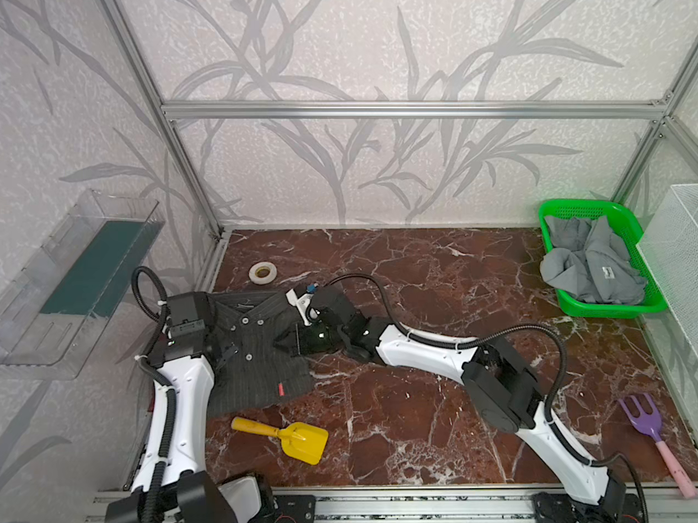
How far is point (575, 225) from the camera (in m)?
1.191
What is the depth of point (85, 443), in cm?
76.3
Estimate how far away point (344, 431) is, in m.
0.865
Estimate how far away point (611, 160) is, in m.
1.117
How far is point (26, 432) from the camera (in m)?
0.645
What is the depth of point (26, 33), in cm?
64.0
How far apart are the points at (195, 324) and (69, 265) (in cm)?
29.2
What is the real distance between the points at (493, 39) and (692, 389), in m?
0.905
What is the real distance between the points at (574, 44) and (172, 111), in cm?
92.9
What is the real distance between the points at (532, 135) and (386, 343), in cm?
70.7
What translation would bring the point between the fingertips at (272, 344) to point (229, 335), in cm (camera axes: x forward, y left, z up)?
-1.2, 8.8, 2.0
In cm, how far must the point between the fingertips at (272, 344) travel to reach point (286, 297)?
10.5
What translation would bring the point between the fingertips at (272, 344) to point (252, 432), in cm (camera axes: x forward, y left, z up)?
-1.8, 3.6, -18.1
